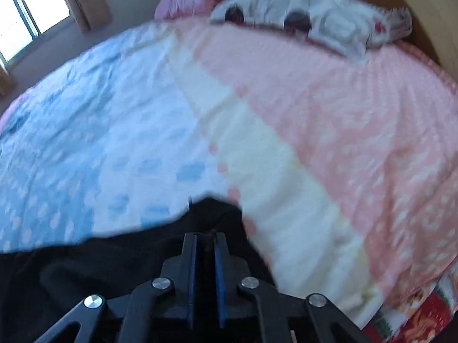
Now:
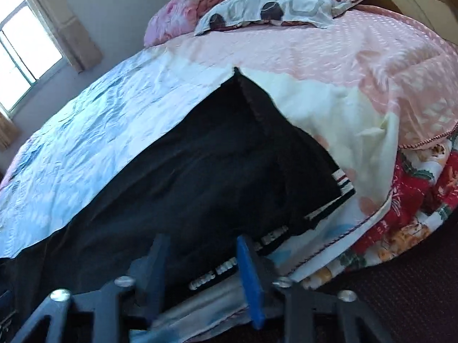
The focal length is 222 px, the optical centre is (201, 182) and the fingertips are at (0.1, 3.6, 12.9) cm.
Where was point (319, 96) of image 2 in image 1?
[315, 229]
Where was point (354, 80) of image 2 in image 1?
[367, 216]
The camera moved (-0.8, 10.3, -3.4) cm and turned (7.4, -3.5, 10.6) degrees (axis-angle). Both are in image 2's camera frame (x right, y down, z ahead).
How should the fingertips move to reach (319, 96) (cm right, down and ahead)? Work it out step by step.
Match in image 1: (315, 229)
Lens distortion: too large to triangulate
Depth by eye ≈ 15.8 cm
Right of the camera ≈ 9.9 cm
Down from the camera ≈ -7.3 cm
Offset = (right, down, depth) − fingertips = (9.9, -7.3, 15.8) − (0.1, 3.6, 12.9) = (9.8, -10.9, 2.9) cm
Between the fingers? no
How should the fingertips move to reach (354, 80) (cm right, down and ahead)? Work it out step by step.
Match in image 1: (367, 216)
Lens distortion: too large to triangulate
Depth by eye ≈ 13.9 cm
Right of the camera ≈ 12.9 cm
Down from the camera ≈ -8.6 cm
Offset = (right, down, depth) − fingertips = (12.9, -8.6, 13.9) − (0.1, 3.6, 12.9) = (12.8, -12.2, 1.0) cm
Between the fingers? no
